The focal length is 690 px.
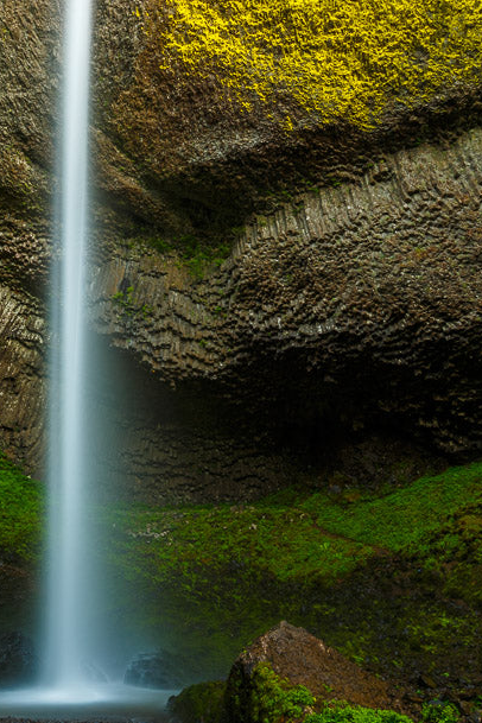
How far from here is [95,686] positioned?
8.28 m

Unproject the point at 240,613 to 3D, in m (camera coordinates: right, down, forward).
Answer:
(-0.02, 3.40, 9.30)

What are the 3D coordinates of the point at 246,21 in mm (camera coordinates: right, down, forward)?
(60, -5323, 11064)

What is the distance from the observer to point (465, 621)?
7794 mm

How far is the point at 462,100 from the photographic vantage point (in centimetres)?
1117

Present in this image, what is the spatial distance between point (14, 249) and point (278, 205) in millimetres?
4650

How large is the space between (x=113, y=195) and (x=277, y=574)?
6720 millimetres

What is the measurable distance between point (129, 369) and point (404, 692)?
7.47 metres

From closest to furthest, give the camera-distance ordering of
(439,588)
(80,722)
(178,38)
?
(80,722) < (439,588) < (178,38)

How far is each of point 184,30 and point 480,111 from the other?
15.7 feet

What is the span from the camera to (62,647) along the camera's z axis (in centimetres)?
903

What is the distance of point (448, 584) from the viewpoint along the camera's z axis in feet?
28.7

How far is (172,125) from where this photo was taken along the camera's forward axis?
36.6 ft

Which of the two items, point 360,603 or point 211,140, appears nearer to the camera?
point 360,603

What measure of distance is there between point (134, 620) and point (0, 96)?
27.8 feet

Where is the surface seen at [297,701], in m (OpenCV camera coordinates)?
(0.45, 2.75, 5.59)

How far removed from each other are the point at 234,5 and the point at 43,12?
3054 mm

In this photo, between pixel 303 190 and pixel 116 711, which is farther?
pixel 303 190

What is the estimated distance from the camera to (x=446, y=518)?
1026 centimetres

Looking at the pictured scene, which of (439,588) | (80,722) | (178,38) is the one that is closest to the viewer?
(80,722)

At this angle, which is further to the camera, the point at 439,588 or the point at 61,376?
the point at 61,376

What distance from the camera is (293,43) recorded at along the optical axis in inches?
439

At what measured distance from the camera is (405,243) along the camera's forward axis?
37.2ft
